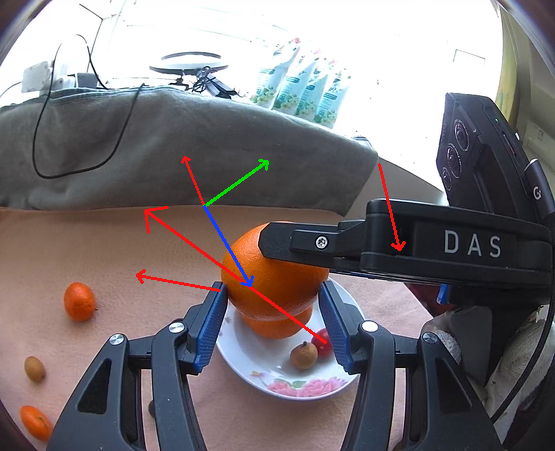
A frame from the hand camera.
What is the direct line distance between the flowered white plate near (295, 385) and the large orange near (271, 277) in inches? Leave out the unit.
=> 5.0
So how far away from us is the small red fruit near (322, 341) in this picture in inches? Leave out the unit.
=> 7.8
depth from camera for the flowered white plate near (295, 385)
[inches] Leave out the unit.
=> 6.1
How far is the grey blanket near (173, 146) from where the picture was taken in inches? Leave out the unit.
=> 9.9
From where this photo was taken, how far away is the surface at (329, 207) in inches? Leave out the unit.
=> 19.2
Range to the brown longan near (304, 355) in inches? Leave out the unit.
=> 7.1
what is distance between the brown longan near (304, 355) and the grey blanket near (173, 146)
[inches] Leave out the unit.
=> 11.7
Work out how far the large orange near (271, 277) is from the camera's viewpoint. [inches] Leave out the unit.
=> 4.3
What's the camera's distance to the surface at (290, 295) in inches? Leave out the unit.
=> 4.4
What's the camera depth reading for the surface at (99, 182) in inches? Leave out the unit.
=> 8.8
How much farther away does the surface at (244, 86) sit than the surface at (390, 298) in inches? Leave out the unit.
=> 6.9
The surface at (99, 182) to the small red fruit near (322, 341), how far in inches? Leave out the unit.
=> 13.9
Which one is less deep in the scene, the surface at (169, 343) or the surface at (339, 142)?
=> surface at (169, 343)
